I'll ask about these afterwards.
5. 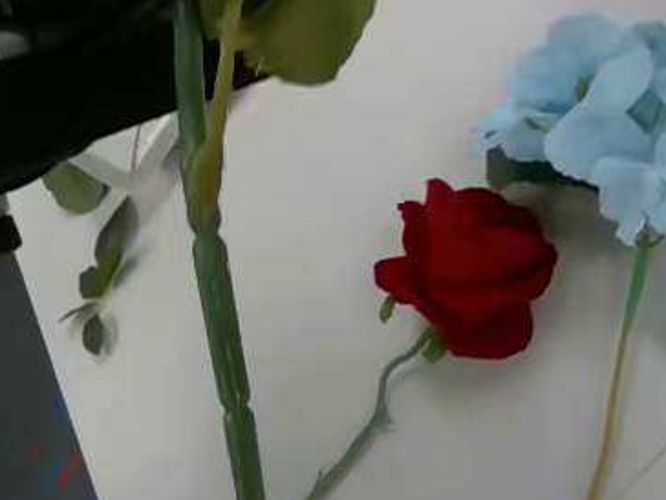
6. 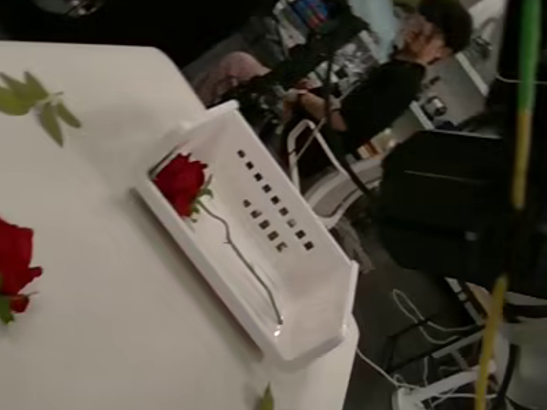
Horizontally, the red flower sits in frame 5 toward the right.
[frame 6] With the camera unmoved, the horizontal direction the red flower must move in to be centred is right.
